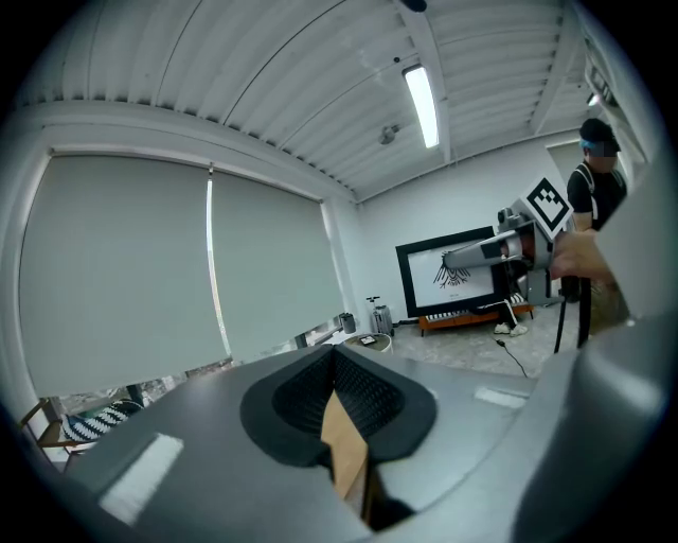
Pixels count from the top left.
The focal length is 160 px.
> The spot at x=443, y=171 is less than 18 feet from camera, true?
Yes.
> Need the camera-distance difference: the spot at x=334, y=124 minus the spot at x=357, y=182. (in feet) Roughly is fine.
-4 feet.
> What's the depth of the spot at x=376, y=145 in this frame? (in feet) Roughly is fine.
6 feet.
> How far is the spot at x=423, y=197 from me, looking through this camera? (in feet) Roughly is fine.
9 feet.
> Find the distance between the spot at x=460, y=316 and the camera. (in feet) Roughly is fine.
6 feet.
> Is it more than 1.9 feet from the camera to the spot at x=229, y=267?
Yes.
